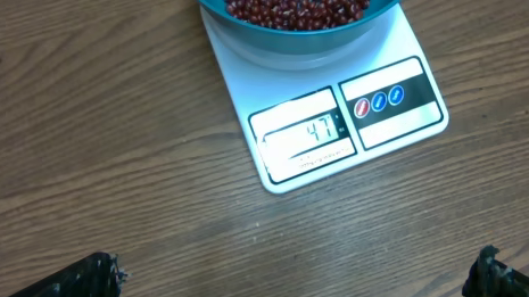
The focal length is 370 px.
The gap between the jaw tips and the white kitchen scale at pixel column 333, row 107 is about 0.196 m.
